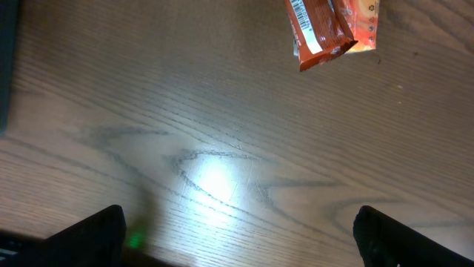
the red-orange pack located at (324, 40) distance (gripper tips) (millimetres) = 170
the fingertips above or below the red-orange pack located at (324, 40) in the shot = below
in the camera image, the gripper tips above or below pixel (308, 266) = above
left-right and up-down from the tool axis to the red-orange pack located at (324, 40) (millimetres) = 73 to the right, 54 up
